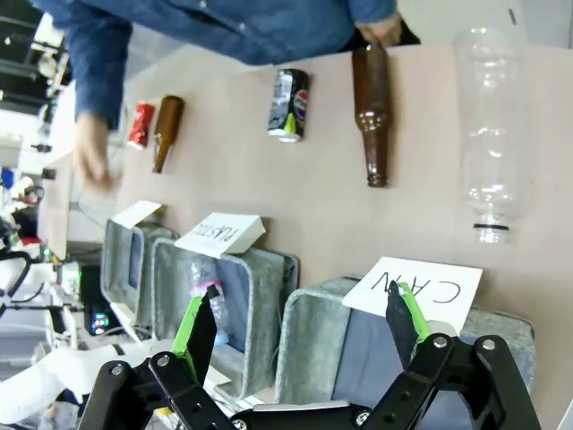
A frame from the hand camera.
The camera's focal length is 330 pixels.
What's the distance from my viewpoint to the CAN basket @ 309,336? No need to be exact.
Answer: About 0.39 metres
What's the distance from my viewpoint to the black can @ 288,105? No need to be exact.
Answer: About 0.47 metres
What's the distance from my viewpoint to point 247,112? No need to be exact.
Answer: About 0.61 metres
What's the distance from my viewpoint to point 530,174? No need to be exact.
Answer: About 0.29 metres
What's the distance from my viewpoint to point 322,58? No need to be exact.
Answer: About 0.49 metres
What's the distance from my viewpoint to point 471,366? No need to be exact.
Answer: About 0.09 metres
